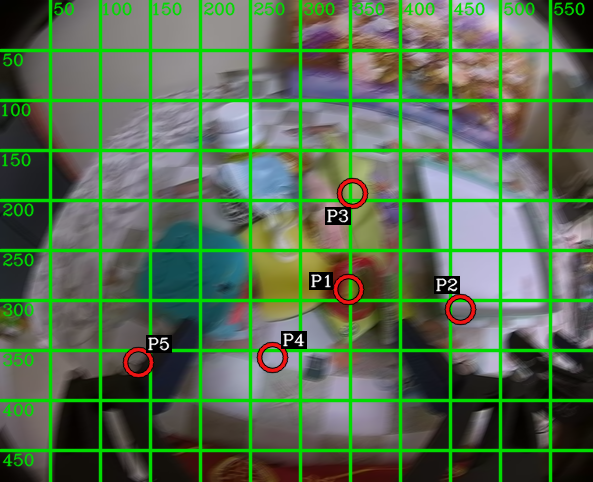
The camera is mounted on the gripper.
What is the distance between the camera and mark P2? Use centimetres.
21.4

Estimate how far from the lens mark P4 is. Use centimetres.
20.5

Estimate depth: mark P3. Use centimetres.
21.3

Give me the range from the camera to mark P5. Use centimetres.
19.5

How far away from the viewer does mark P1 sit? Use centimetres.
20.7

